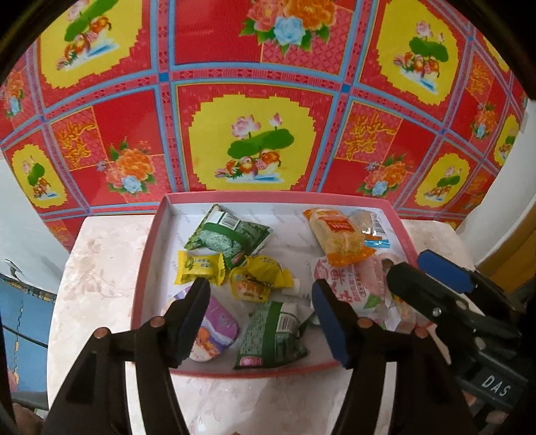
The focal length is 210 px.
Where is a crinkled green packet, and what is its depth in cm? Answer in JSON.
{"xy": [220, 231], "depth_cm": 17.8}
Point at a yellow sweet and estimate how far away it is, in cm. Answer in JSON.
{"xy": [192, 266], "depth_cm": 16.9}
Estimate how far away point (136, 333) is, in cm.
6.3
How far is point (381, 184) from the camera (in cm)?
22.5
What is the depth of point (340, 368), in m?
0.140
